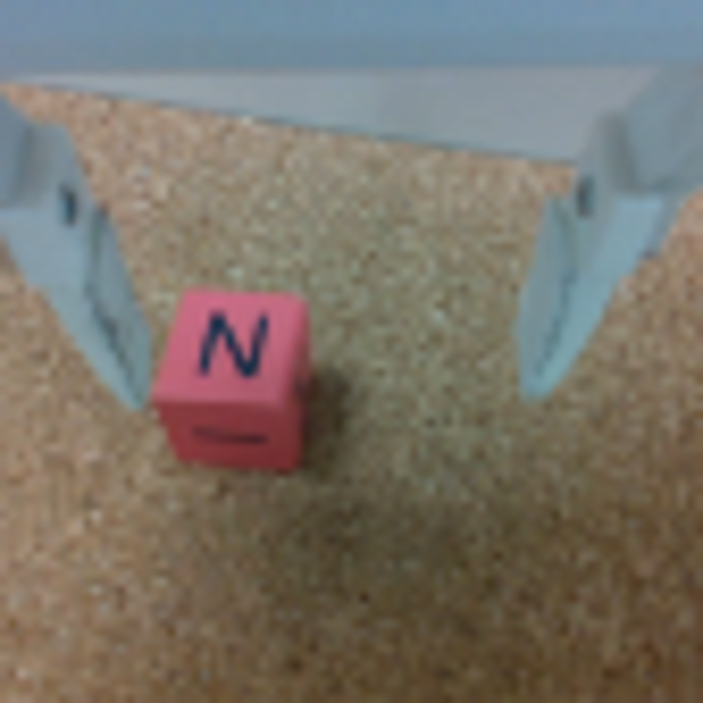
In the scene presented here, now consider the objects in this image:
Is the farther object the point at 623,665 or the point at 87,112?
the point at 87,112

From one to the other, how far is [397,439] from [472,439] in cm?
2.2

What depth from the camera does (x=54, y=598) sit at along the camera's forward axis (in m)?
0.227

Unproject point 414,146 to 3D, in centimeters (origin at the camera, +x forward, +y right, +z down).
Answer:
(32.1, 2.0, -7.5)

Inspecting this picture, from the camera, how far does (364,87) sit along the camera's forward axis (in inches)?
12.79

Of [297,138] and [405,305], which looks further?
[297,138]

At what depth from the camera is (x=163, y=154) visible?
1.049 feet

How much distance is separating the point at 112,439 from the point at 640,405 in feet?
0.502

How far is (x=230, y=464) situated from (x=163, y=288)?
2.78 inches

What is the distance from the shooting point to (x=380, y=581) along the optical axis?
0.229 meters

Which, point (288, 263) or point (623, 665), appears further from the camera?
point (288, 263)

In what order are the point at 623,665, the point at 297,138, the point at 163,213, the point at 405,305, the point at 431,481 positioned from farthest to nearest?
the point at 297,138, the point at 163,213, the point at 405,305, the point at 431,481, the point at 623,665

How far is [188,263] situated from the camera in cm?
29.1

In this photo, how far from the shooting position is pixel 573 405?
25.8cm

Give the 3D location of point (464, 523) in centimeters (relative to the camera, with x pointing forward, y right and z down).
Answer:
(23.8, 2.8, 4.6)

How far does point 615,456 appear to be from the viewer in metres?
0.249

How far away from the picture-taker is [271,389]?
22.2cm

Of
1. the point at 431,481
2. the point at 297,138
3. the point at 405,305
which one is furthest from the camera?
the point at 297,138

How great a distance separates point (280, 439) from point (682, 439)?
0.114 metres

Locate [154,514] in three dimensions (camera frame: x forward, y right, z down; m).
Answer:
(0.240, -0.056, 0.044)

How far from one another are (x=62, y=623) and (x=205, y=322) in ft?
0.276

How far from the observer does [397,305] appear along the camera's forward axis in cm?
28.1

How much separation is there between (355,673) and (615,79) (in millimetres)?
229
